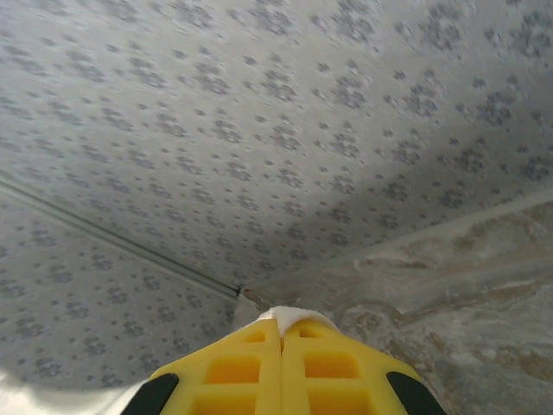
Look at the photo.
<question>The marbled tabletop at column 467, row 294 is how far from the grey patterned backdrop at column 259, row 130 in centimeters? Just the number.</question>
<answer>37.8</answer>
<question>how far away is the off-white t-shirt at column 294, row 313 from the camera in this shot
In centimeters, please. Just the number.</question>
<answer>9.1</answer>
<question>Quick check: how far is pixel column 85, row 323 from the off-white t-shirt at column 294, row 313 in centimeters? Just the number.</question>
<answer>79.4</answer>
